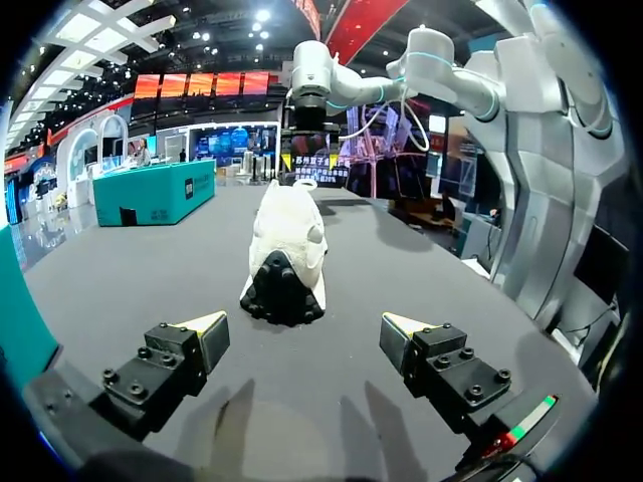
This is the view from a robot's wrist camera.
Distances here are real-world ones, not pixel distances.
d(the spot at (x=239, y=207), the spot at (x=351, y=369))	56.4 cm
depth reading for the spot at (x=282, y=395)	12.5 cm
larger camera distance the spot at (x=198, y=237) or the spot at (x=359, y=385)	the spot at (x=198, y=237)
